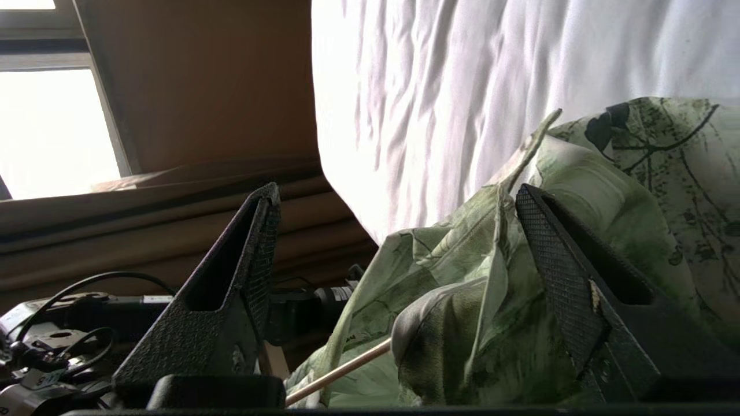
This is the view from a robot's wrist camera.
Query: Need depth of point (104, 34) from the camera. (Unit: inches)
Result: 43.8 inches
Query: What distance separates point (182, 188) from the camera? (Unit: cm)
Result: 133.5 centimetres
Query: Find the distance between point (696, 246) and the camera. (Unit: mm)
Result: 179 millimetres
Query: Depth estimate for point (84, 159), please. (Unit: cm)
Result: 137.8 centimetres
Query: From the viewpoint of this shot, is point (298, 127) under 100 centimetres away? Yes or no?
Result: No
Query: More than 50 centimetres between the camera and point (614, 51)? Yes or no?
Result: No
